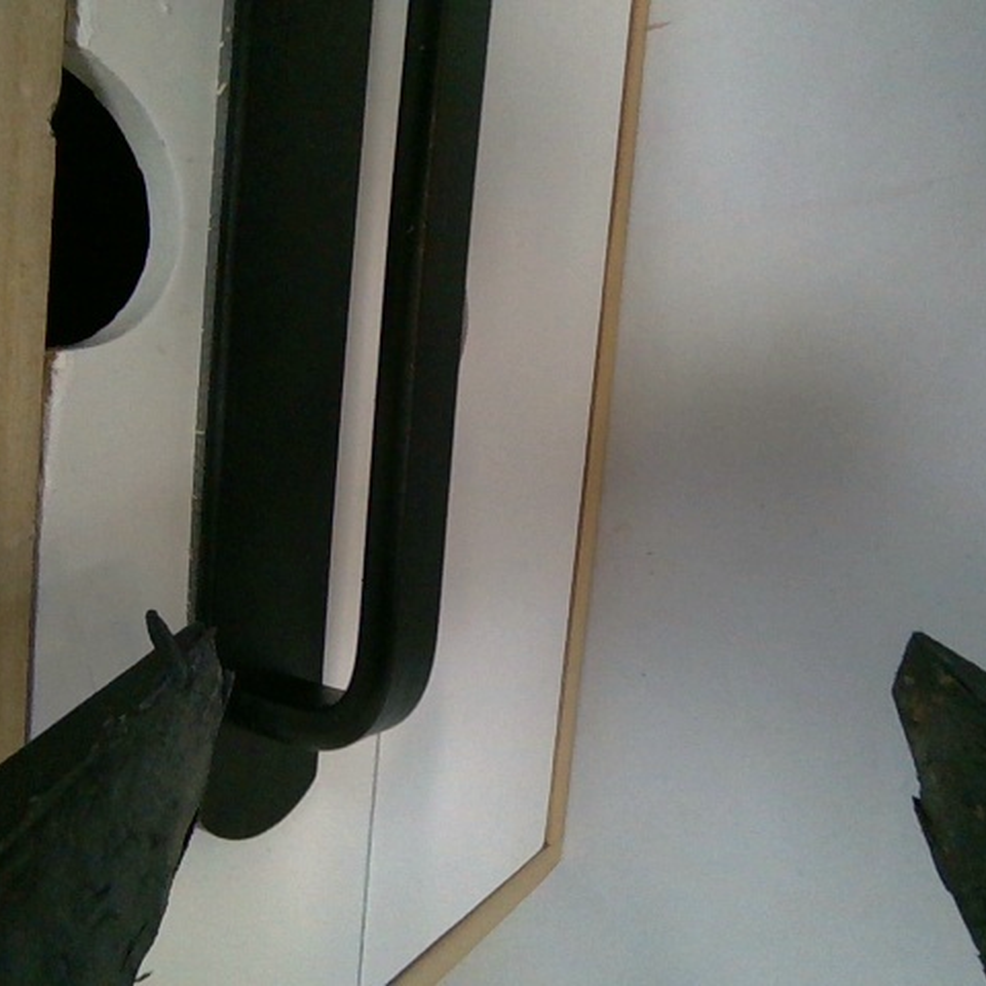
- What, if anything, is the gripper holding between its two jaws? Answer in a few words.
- Nothing
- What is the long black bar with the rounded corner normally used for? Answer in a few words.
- Pulling something open or shut
- How far must I push the gripper forward so the fingertips line up with the black bar handle @ (x=411, y=350)? Say it as you would aloud.
- thirty-eight millimetres
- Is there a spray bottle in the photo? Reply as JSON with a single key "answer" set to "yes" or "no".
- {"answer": "no"}
- Is the gripper pointing at the black bar handle @ (x=411, y=350) tightly enough, meaning within 20 millimetres? (yes/no)
- no
